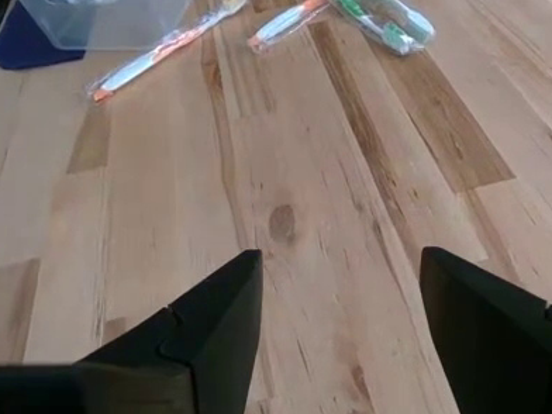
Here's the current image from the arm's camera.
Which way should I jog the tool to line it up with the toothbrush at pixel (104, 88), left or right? Hmm, left.
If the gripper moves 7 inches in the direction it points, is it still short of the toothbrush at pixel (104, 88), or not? Yes.
